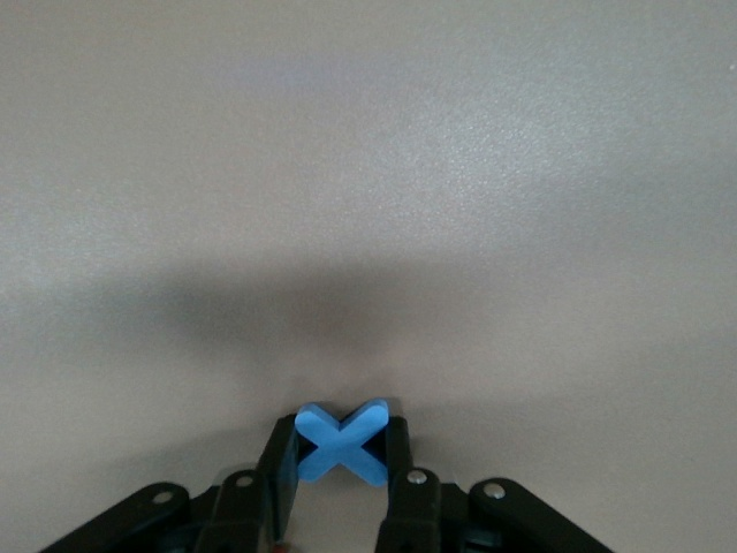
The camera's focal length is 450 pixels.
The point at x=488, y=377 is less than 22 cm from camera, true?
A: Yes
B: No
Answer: A
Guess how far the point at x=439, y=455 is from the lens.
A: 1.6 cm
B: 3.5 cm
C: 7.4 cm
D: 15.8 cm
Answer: D
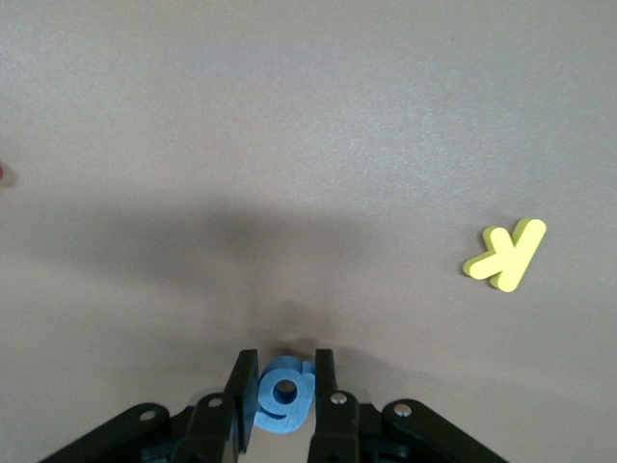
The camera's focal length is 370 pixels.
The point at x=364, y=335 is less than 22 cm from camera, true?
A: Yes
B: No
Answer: A
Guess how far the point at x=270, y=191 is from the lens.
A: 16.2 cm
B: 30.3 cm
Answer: A
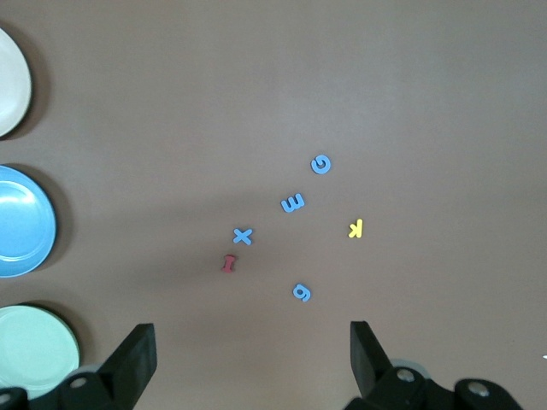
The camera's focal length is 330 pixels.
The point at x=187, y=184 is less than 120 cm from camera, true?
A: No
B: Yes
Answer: B
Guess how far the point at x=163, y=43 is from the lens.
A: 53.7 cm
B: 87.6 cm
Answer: A
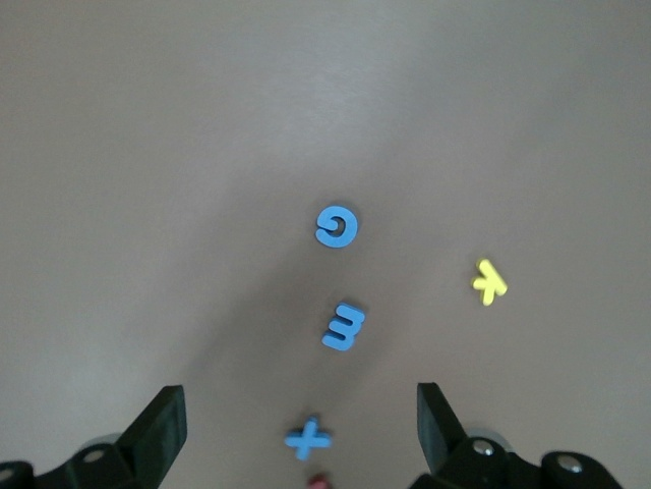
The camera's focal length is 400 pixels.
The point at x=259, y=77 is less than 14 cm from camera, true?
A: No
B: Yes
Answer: A
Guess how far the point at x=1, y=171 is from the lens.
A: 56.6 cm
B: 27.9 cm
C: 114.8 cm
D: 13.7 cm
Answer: B
